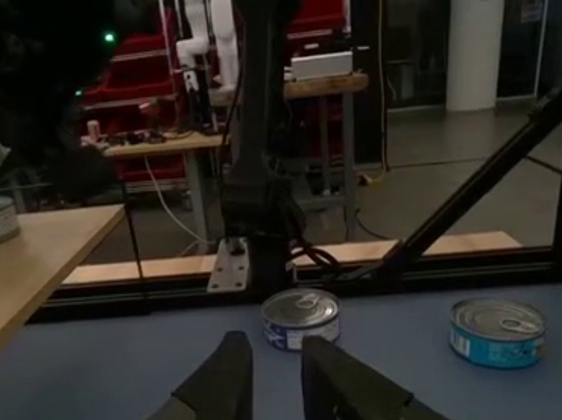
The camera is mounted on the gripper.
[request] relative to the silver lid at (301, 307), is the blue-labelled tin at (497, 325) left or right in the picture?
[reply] right
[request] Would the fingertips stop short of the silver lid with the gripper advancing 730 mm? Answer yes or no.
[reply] no
